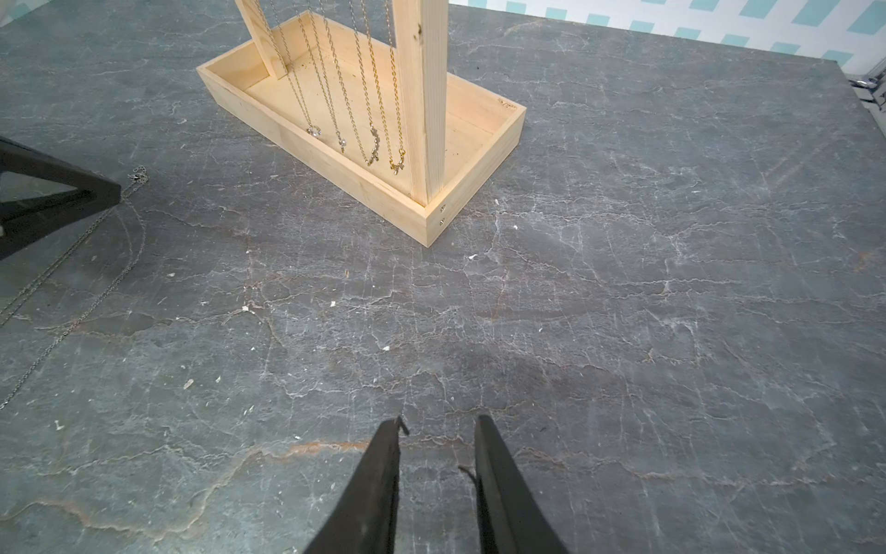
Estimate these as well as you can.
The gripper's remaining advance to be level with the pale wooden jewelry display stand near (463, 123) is 29.4 cm.
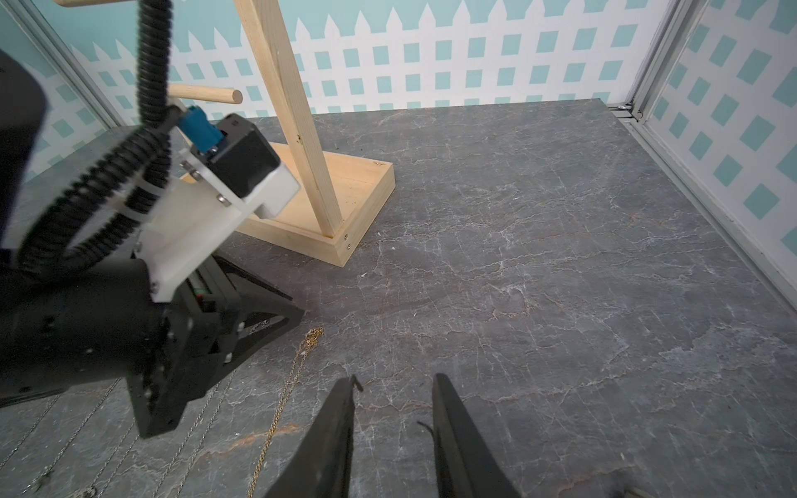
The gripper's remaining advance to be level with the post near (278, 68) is 16.8 cm.
